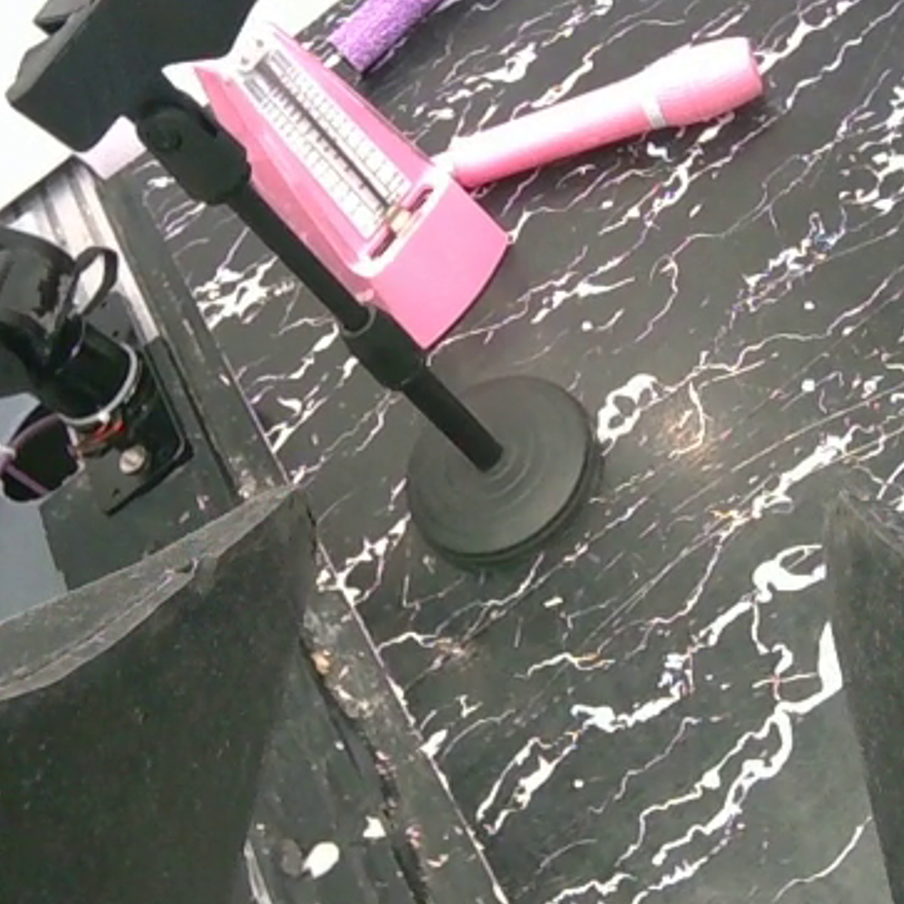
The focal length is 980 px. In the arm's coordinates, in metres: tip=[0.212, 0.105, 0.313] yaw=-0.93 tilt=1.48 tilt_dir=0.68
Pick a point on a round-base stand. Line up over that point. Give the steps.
Round-base stand: at (481, 519)
Going straight down, the gripper lands at: (839, 844)
Error right in the picture: about -0.156 m
Error up in the picture: about 0.160 m
Picture right, in the arm's axes = (cos(yaw), sin(yaw)) = (cos(-0.93), sin(-0.93)) = (0.598, -0.802)
Picture up, in the arm's axes = (-sin(yaw), cos(yaw)) = (0.802, 0.598)
Move = error right * picture right + error up * picture up = -0.156 * (0.598, -0.802) + 0.160 * (0.802, 0.598) = (0.035, 0.221) m
Goal = tip + move = (0.212, 0.105) + (0.035, 0.221) = (0.247, 0.326) m
Distance to move = sqrt(0.035^2 + 0.221^2) = 0.224 m
Lined up already (within 0.02 m)? 0.224 >= 0.02, so no
